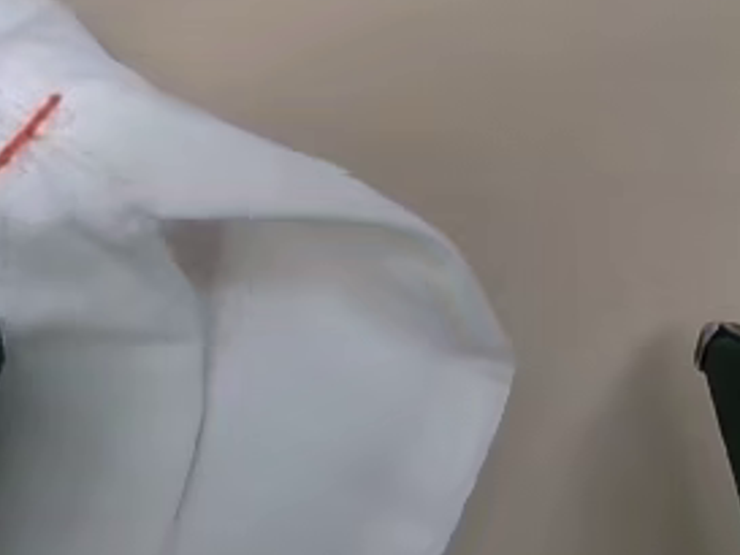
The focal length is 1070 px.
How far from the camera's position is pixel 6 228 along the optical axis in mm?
95

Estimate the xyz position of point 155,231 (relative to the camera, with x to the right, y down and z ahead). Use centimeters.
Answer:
(-2.0, -0.4, 9.8)

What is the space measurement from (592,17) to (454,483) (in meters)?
0.058

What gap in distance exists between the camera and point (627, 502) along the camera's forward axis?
4.41 inches

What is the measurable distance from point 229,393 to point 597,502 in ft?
0.131

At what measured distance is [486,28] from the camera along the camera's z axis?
0.122 meters

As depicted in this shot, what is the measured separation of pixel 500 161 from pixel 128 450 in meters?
0.050

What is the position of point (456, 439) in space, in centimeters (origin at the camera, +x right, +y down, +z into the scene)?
(0.8, 1.5, 9.9)

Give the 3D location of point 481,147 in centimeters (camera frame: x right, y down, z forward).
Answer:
(1.2, -1.4, 11.7)

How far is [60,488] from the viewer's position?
94 mm

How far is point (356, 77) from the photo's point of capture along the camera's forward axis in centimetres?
11.7

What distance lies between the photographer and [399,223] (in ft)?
0.329

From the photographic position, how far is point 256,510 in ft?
0.318

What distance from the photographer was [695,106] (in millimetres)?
124

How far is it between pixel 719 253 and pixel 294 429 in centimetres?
5.2

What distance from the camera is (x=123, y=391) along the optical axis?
97 mm
